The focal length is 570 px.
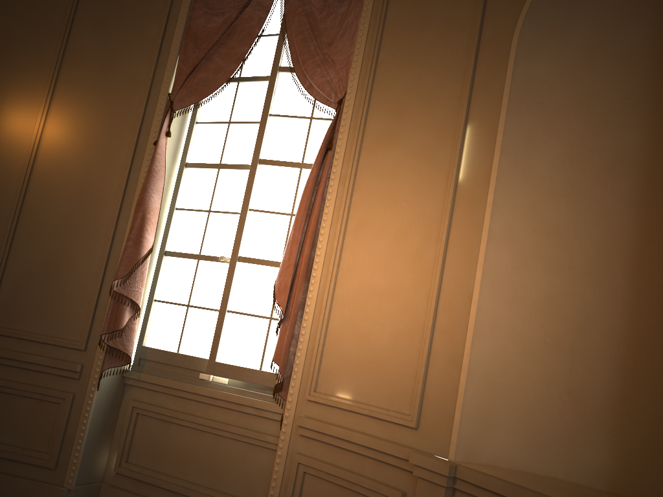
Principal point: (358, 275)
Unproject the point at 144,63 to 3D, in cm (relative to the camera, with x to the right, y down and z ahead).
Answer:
(-143, -141, 383)

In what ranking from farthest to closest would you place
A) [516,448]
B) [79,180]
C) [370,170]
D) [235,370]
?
1. [79,180]
2. [235,370]
3. [370,170]
4. [516,448]

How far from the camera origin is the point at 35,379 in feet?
11.6

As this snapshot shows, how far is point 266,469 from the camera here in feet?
10.6

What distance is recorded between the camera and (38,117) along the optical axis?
12.4 feet

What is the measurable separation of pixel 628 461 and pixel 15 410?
3393 mm

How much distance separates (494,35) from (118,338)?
2655 millimetres

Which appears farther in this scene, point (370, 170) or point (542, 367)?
point (370, 170)

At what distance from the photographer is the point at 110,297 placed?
3561 mm

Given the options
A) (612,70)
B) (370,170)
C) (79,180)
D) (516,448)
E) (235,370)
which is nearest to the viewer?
(516,448)

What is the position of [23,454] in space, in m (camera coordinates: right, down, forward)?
(-2.01, 1.08, 3.45)

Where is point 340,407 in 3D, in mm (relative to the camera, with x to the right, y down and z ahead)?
(-81, 628, 2724)

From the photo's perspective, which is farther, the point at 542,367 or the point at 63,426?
the point at 63,426

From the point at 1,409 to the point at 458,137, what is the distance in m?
3.14

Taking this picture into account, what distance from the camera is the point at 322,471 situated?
2.71 metres

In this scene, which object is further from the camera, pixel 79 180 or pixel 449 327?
pixel 79 180

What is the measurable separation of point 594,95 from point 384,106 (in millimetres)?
1039

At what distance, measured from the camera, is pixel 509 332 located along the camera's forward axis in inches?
93.6

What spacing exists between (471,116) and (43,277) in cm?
280

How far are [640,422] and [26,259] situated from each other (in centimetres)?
356

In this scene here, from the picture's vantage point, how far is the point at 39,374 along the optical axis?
354 cm

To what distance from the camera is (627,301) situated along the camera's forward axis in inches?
89.7

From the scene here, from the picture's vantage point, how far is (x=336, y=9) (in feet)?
11.1
